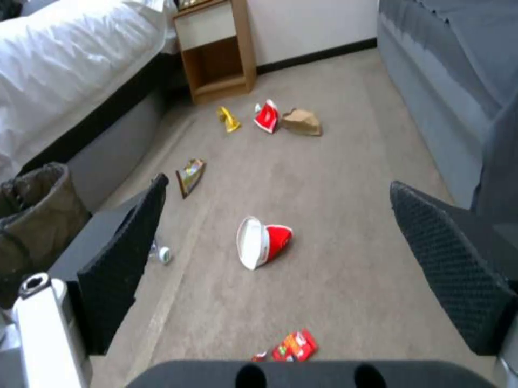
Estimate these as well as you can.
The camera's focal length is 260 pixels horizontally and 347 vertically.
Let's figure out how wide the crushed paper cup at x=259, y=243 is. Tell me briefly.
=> The crushed paper cup at x=259, y=243 measures 11.4 centimetres across.
